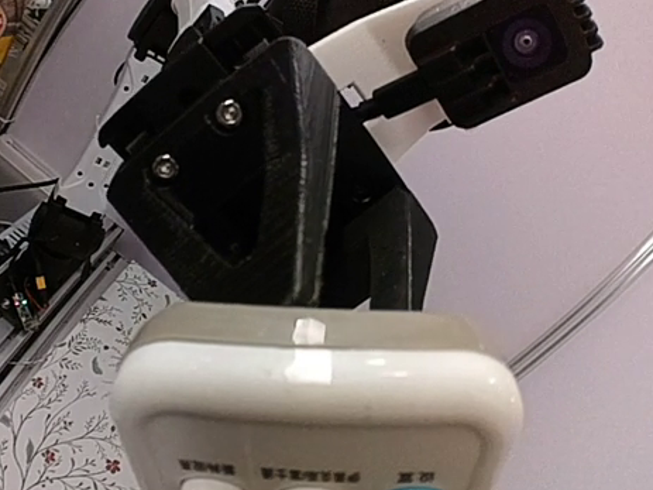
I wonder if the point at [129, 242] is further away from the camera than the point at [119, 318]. Yes.
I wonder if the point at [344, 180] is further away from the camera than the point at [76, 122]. No.
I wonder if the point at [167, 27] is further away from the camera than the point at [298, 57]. Yes.
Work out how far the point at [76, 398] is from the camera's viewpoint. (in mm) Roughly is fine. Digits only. 494
